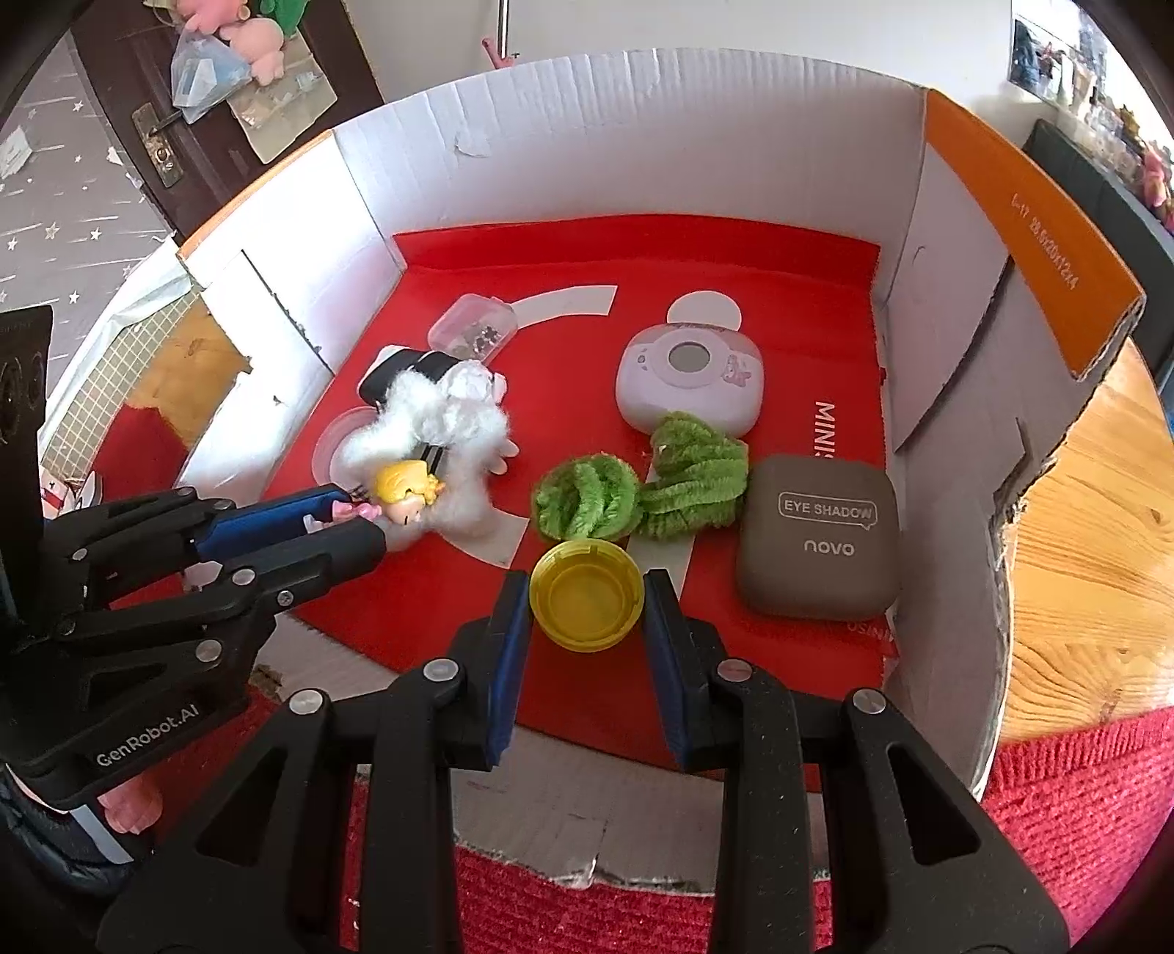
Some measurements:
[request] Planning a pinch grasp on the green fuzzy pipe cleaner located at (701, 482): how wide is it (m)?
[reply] 0.026
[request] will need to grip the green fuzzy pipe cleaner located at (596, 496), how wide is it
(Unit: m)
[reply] 0.031
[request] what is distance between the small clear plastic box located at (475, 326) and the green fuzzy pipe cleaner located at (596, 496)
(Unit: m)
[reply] 0.107
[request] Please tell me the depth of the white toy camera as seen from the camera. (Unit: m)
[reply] 0.139
